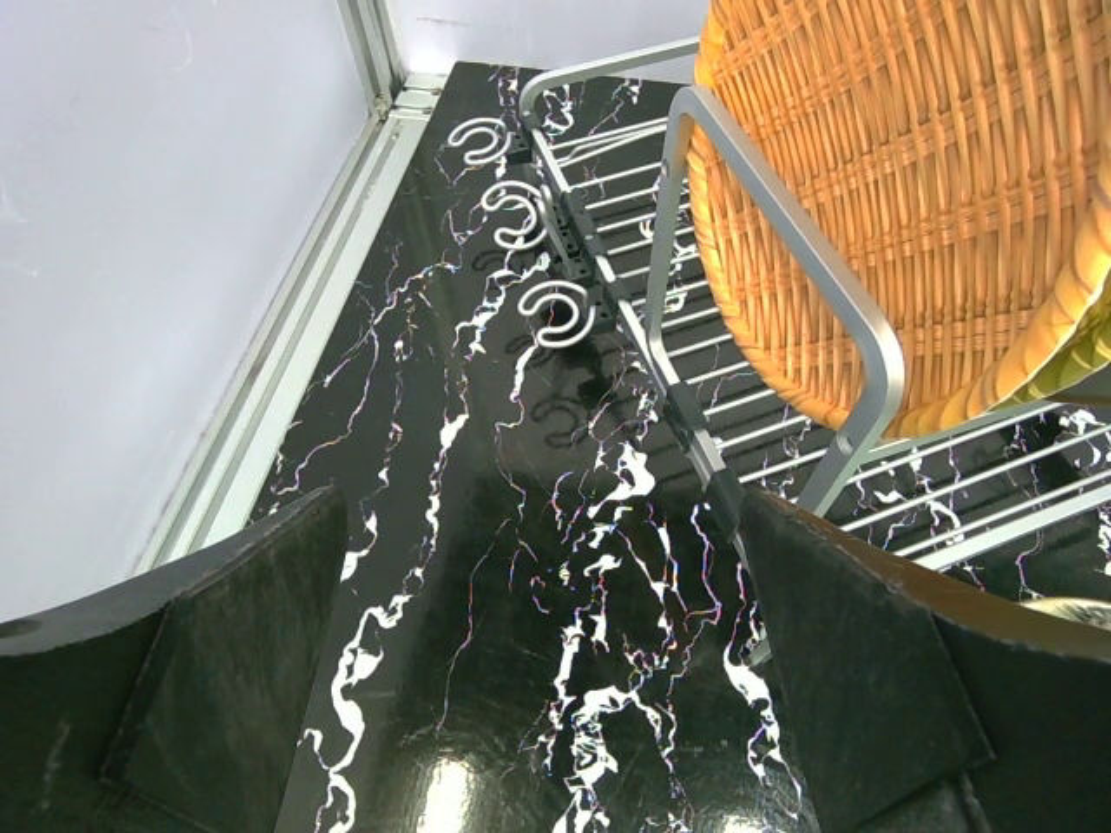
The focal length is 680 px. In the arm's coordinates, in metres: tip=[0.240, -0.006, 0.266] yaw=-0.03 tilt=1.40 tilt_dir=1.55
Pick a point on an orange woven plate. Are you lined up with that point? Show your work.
Orange woven plate: pixel (934, 129)
Where the gripper would land, going straight down: (567, 697)
Offset right in the image ≈ 0.102 m
Offset up in the image ≈ 0.100 m
Image right, in the arm's axes = (cos(yaw), sin(yaw)) = (cos(-0.03), sin(-0.03)) = (1.000, -0.030)
Image up, in the arm's axes = (-sin(yaw), cos(yaw)) = (0.030, 1.000)
Move = offset right · image right + offset up · image up = 0.102 · (1.000, -0.030) + 0.100 · (0.030, 1.000) = (0.105, 0.097) m
New position = tip + move = (0.240, -0.006) + (0.105, 0.097) = (0.345, 0.091) m
Distance to move = √(0.105² + 0.097²) = 0.143 m
Lined up (within 0.02 m)? 0.143 ≥ 0.02, so no
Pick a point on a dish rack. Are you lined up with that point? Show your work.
Dish rack: pixel (618, 226)
Where the gripper would land, going straight down: (567, 697)
Offset right in the image ≈ 0.039 m
Offset up in the image ≈ 0.351 m
Image right, in the arm's axes = (cos(yaw), sin(yaw)) = (cos(-0.03), sin(-0.03)) = (1.000, -0.030)
Image up, in the arm's axes = (-sin(yaw), cos(yaw)) = (0.030, 1.000)
Move = offset right · image right + offset up · image up = 0.039 · (1.000, -0.030) + 0.351 · (0.030, 1.000) = (0.050, 0.350) m
New position = tip + move = (0.240, -0.006) + (0.050, 0.350) = (0.290, 0.344) m
Distance to move = √(0.050² + 0.350²) = 0.354 m
Lined up (within 0.02 m)? 0.354 ≥ 0.02, so no
